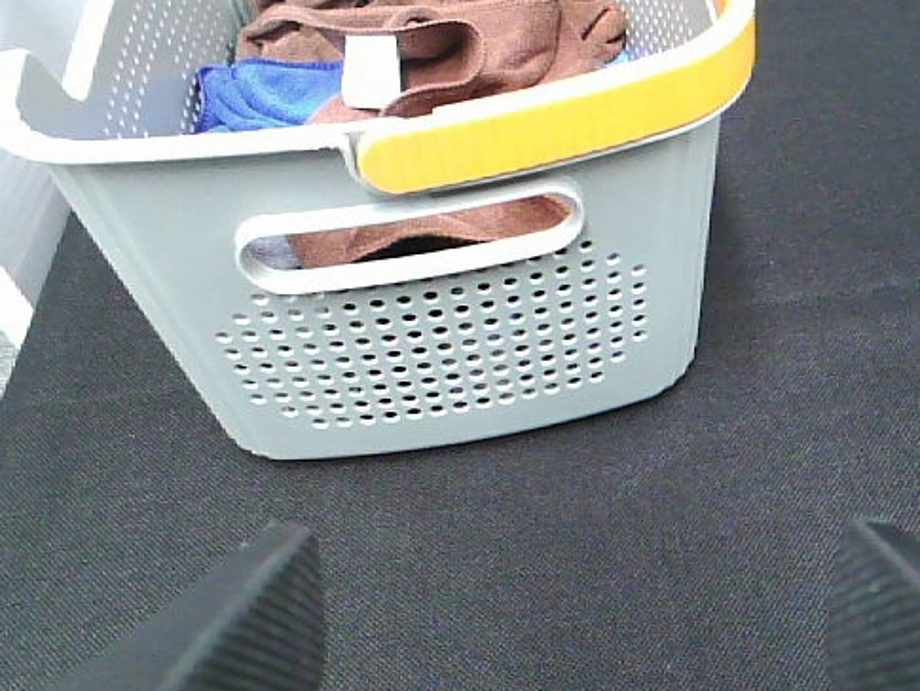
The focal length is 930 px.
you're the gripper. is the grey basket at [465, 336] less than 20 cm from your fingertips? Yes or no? no
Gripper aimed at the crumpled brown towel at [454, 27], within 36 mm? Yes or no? no
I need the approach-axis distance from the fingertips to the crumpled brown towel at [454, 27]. Only counting the approach direction, the crumpled brown towel at [454, 27] is forward of the fingertip plane by 39.1 cm.
